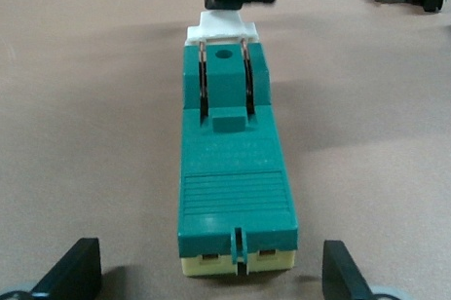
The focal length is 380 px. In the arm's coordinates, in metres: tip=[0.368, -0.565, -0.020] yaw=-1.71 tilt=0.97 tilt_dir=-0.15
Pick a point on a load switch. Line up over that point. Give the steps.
Load switch: pixel (234, 173)
Spot straight below the gripper: (211, 261)
Error right in the picture ~ 0.010 m
Error up in the picture ~ 0.014 m
Picture right, in the arm's axes = (cos(yaw), sin(yaw)) = (cos(-1.71), sin(-1.71)) = (-0.139, -0.990)
Picture up, in the arm's axes = (-sin(yaw), cos(yaw)) = (0.990, -0.139)
Move = error right * picture right + error up * picture up = 0.010 * (-0.139, -0.990) + 0.014 * (0.990, -0.139) = (0.012, -0.012) m
New position = tip + move = (0.368, -0.565) + (0.012, -0.012) = (0.380, -0.577) m
Distance to move = sqrt(0.012**2 + (-0.012)**2) = 0.017 m
Already lined up (within 0.02 m)? 0.017 < 0.02, so yes
